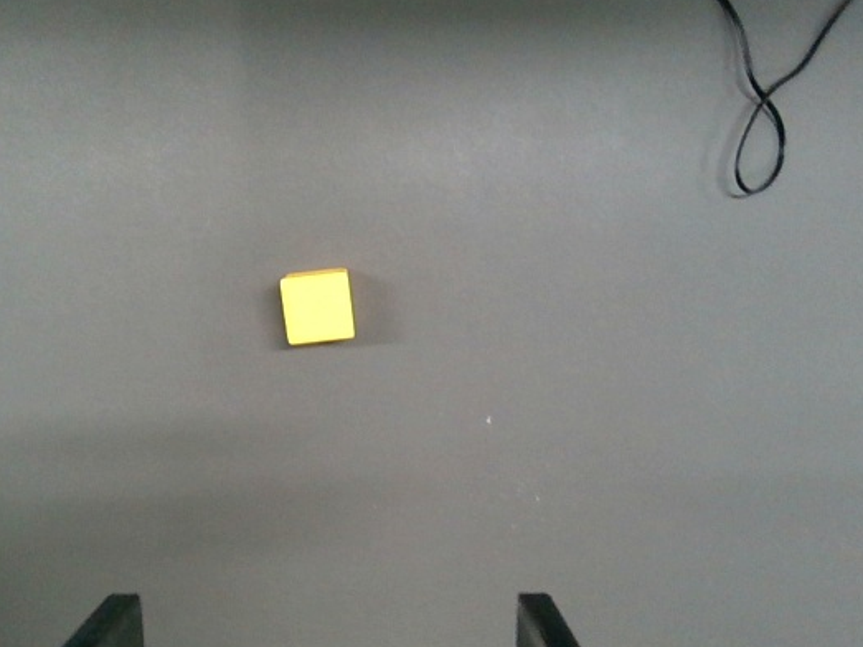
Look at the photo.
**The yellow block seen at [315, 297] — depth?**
~48.0 centimeters.

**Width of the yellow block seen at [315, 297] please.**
~5.0 centimeters.

